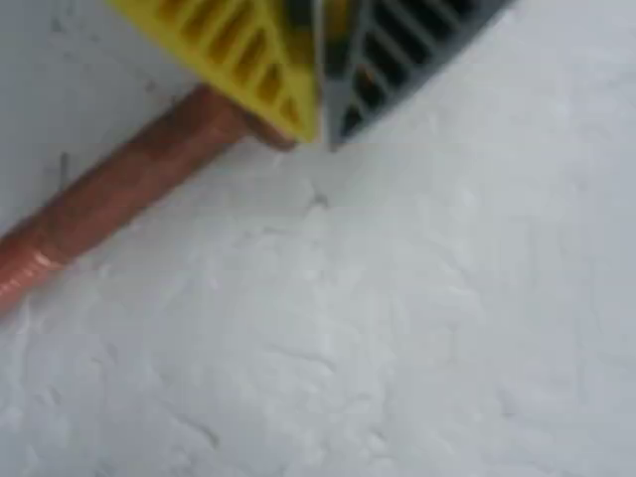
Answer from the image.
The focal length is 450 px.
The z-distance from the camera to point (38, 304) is 15.0cm.
